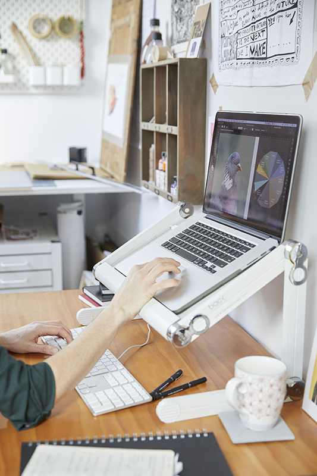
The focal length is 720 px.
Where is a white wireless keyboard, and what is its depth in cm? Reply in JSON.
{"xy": [106, 382], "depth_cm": 134.7}
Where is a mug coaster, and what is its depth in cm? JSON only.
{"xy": [251, 434], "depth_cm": 119.9}
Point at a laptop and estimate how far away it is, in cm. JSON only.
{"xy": [231, 207], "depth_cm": 147.3}
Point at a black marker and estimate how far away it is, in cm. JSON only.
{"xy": [178, 388], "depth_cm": 132.4}
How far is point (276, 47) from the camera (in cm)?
141.1
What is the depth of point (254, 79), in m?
1.51
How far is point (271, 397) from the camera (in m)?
1.18
